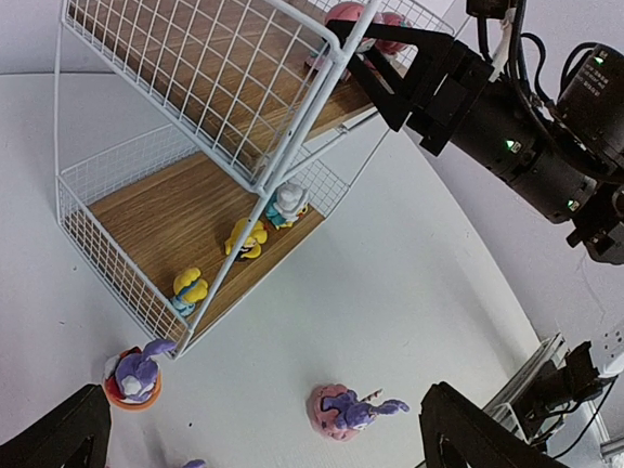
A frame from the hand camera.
Of the two ends of the x-interval covering the figurine @ (189, 286) and the pink toy @ (389, 49), which, right or left, is set by the pink toy @ (389, 49)?
right
If the figurine @ (189, 286) started tipping sideways toward the pink toy @ (389, 49), which side of the figurine @ (189, 286), right or left as the camera sees it, would need a brace?
right
